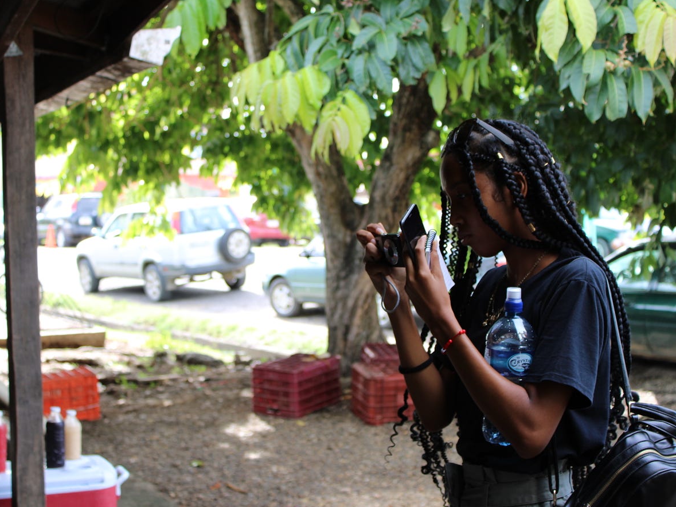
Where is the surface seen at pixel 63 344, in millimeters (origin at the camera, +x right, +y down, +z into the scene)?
(-3233, 1072, 9162)

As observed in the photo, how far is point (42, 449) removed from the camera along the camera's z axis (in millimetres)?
3132

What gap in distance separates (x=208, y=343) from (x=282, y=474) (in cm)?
631

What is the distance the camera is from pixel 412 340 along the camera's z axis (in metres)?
1.89

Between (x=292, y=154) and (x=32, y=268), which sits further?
(x=292, y=154)

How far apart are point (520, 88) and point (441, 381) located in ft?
22.8

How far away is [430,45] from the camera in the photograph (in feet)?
16.3

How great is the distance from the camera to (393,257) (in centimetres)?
179

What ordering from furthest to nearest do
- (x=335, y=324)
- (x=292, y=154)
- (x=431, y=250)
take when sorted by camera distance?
(x=292, y=154)
(x=335, y=324)
(x=431, y=250)

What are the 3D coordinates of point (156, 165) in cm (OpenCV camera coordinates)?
(-219, -106, 941)

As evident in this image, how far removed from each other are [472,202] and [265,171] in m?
8.33

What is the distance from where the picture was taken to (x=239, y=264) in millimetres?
15940

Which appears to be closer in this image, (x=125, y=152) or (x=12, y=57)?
(x=12, y=57)

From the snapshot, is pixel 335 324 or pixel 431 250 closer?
pixel 431 250

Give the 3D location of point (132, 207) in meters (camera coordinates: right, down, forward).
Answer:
(-4.01, -0.89, 15.19)

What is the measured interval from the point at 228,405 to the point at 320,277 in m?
5.73

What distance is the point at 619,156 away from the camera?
5.74m

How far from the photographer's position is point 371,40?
15.0 ft

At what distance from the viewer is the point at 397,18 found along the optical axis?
4517mm

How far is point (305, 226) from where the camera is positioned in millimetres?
10464

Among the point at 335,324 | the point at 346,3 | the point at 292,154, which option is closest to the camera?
the point at 346,3

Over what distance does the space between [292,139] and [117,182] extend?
2748 millimetres

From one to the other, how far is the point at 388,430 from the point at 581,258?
16.5 ft
